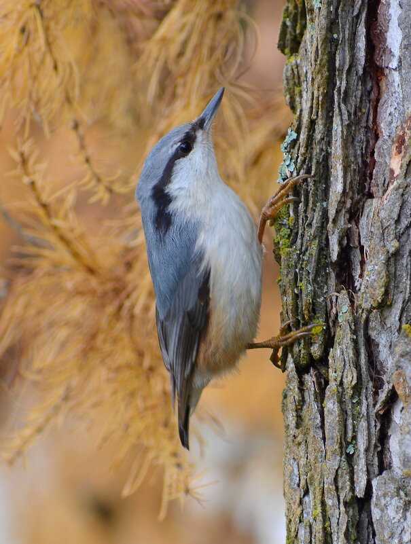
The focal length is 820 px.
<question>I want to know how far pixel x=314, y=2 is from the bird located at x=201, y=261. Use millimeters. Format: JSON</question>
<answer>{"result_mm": 97}</answer>
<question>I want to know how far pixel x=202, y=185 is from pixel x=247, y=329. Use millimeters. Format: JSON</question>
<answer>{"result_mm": 55}</answer>
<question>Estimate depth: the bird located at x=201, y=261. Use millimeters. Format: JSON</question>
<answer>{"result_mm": 296}</answer>
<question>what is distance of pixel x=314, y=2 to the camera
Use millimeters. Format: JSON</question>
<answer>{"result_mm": 256}</answer>
